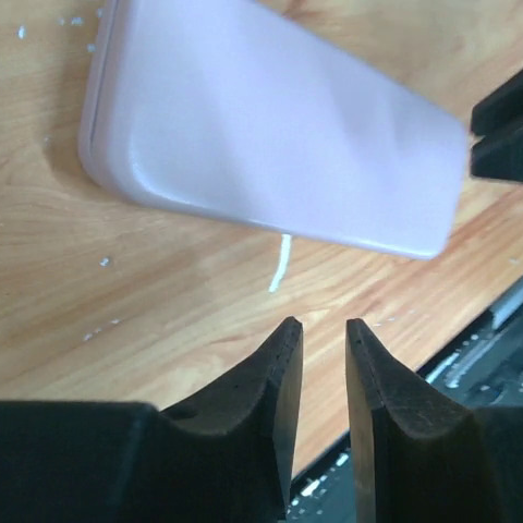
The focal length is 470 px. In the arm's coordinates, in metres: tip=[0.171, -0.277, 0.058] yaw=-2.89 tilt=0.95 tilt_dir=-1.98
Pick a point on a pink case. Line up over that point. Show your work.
Pink case: pixel (250, 130)
Spot straight below the gripper: (233, 292)
Error right in the picture ≈ -0.012 m (measured parallel to the ground, though from here the point appears right of the landing spot)
Error up in the picture ≈ 0.060 m
Picture right, in the arm's axes = (cos(yaw), sin(yaw)) = (cos(-2.89), sin(-2.89)) = (-0.969, -0.249)
Picture up, in the arm's axes = (-sin(yaw), cos(yaw)) = (0.249, -0.969)
Move = error right × picture right + error up × picture up = -0.012 × (-0.969, -0.249) + 0.060 × (0.249, -0.969) = (0.027, -0.055) m
New position = tip + move = (0.171, -0.277) + (0.027, -0.055) = (0.198, -0.332) m
Distance to move = √(0.027² + (-0.055)²) = 0.061 m
Lined up before the move (within 0.02 m)? 0.061 ≥ 0.02, so no
